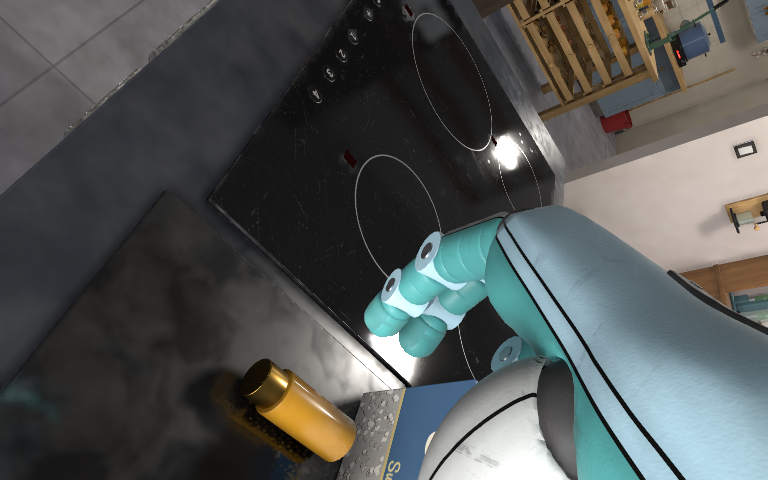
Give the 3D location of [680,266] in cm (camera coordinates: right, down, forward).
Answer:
(185.0, 16.5, 329.5)

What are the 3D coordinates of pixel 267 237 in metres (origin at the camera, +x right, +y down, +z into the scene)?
(-0.090, -0.002, 0.409)

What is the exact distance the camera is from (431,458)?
107mm

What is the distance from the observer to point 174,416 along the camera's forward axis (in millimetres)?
316

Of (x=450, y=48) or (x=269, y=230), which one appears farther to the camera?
(x=450, y=48)

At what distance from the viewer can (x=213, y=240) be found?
0.37 m

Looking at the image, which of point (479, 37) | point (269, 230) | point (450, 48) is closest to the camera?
point (269, 230)

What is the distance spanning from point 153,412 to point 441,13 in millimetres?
694

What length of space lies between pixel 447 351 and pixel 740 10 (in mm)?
6071

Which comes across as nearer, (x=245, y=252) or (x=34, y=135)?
(x=245, y=252)

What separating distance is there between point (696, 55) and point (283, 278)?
5.85 meters

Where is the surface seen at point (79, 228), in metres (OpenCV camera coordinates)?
(-0.177, -0.007, 0.307)

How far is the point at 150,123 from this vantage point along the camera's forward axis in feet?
1.19

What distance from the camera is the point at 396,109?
614 mm

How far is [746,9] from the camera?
4.94 meters

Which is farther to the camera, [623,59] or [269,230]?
[623,59]

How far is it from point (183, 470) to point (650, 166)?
3025mm

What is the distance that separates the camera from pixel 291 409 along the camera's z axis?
0.35m

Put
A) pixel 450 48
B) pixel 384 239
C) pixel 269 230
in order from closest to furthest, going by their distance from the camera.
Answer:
1. pixel 269 230
2. pixel 384 239
3. pixel 450 48

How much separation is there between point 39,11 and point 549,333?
5.071 ft

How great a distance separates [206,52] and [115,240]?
179mm

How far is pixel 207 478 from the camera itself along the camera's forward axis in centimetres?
32.1

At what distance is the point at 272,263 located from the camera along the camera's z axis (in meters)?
0.41
